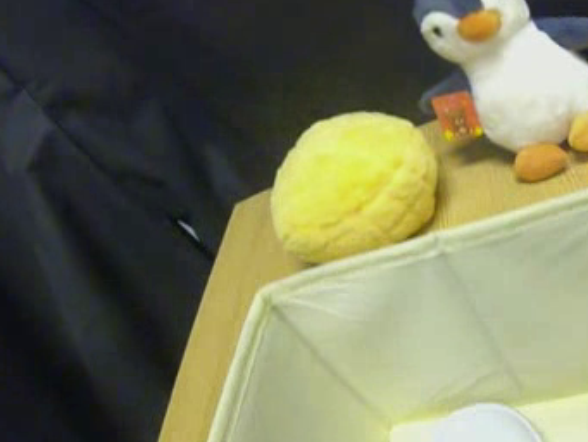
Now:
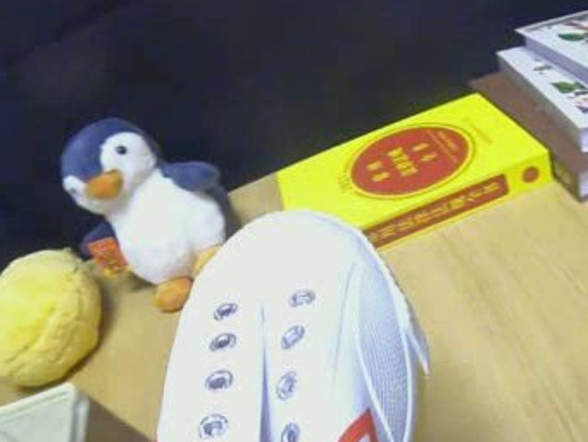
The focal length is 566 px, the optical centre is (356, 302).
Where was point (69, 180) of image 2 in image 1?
[433, 17]
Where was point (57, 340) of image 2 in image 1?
[398, 203]
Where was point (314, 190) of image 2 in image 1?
out of view
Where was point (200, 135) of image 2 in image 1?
hidden
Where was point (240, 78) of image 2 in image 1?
out of view
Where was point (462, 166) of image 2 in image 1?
out of view
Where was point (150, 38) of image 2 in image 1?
out of view
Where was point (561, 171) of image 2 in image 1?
out of view
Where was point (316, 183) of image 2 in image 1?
out of view
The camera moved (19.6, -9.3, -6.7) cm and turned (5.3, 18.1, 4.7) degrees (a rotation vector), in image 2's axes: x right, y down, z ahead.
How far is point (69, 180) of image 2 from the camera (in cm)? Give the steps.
In image 1: (433, 17)
Lens distortion: too large to triangulate
Estimated depth ≈ 49.9 cm
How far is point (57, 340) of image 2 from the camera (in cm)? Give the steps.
In image 1: (398, 203)
Lens distortion: too large to triangulate
Estimated depth ≈ 53.5 cm
